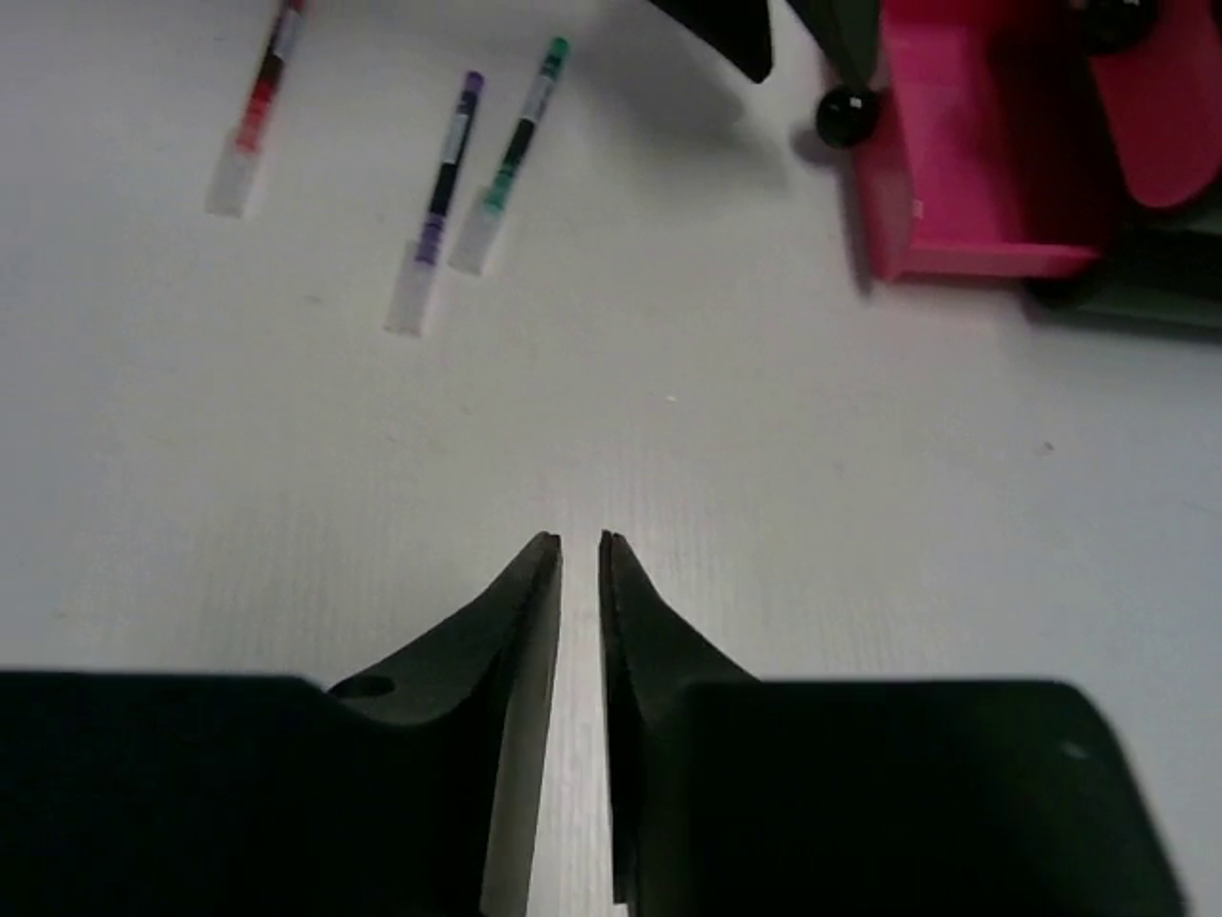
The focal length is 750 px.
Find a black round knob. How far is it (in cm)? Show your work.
Pixel: (846, 115)
Edge pixels: (818, 113), (874, 123)
Span in pixels = √((874 − 818)² + (123 − 113)²) = 57 px
Real span ≈ 2.7 cm
Distance = focal length × real span / span in pixels = 750 × 2.7 / 57 = 35.5 cm
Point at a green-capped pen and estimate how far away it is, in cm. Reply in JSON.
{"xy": [478, 237], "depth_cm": 32.8}
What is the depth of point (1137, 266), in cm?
32.3
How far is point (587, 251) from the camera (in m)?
0.34
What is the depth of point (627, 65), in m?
0.38
